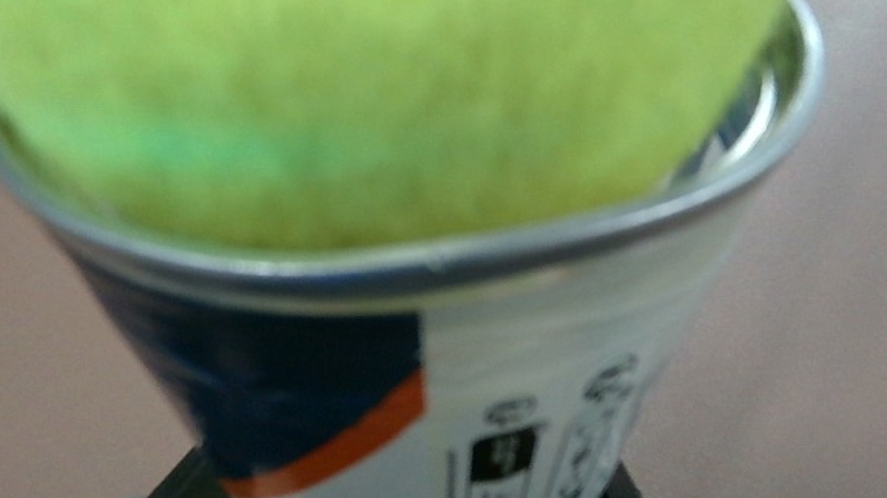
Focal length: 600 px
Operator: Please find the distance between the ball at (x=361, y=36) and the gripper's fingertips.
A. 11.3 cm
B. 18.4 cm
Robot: A
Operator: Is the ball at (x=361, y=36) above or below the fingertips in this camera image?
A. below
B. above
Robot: B
